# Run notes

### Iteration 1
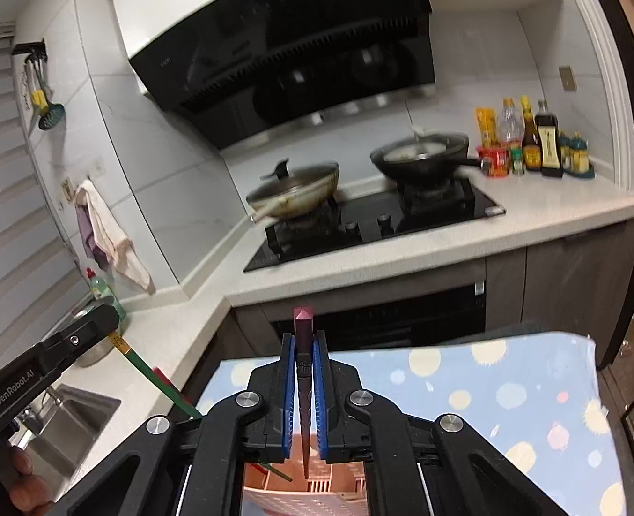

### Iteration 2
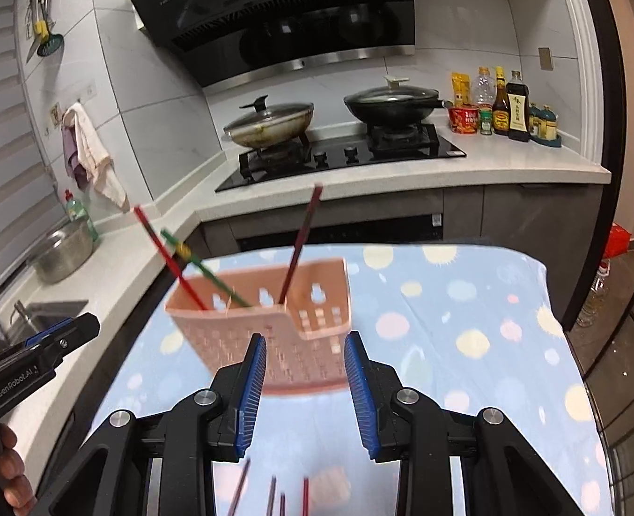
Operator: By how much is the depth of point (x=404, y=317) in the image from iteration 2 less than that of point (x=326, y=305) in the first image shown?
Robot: 34.3 cm
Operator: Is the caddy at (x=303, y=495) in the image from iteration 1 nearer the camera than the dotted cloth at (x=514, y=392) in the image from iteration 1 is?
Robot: yes
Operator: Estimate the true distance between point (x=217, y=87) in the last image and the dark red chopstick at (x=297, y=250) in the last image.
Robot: 112.0 cm
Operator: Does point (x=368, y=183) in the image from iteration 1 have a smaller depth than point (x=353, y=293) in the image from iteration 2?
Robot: no
